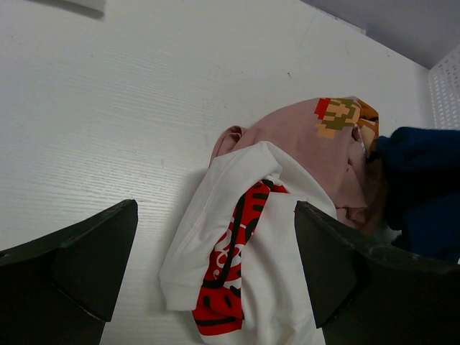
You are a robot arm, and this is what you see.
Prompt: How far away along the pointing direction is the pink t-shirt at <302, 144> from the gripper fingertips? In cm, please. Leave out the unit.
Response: 18.2

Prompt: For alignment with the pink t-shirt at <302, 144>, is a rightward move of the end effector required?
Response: Yes

